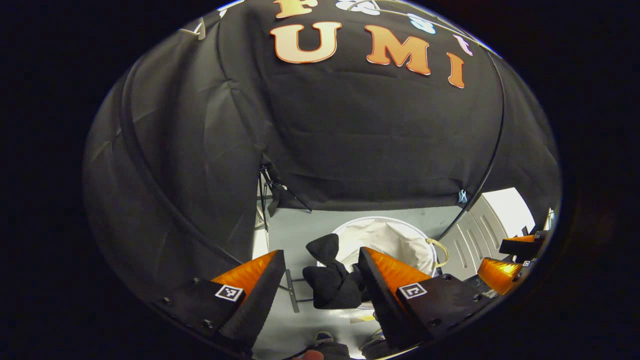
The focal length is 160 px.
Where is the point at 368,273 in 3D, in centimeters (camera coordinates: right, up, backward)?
(3.9, -8.2, -10.5)

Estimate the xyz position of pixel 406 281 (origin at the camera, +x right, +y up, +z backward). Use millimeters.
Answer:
(56, -73, -73)

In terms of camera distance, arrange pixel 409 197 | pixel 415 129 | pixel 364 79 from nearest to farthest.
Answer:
1. pixel 364 79
2. pixel 415 129
3. pixel 409 197

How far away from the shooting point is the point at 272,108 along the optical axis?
74.7cm

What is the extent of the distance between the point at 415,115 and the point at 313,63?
0.59 metres

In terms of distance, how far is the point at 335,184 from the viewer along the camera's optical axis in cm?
106.5

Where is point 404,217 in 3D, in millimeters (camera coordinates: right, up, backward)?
(644, -297, -1070)

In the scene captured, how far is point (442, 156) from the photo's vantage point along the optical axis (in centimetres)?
77.7

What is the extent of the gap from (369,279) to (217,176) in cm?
74.6

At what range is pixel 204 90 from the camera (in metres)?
0.45

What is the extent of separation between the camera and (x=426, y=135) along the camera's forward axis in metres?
0.72

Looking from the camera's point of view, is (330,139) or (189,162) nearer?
(189,162)

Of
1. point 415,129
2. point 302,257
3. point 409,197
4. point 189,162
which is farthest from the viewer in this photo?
point 409,197

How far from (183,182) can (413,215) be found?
1.43 metres

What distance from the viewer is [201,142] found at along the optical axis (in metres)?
0.53

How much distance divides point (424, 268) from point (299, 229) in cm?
84.9

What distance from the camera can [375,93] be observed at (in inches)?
24.60

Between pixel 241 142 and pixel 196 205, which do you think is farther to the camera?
pixel 241 142

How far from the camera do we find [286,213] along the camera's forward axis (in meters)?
1.17

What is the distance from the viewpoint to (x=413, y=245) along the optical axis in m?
0.43

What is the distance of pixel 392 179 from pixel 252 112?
0.95m

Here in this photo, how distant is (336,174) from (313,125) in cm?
38.0

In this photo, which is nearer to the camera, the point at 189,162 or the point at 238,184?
the point at 189,162
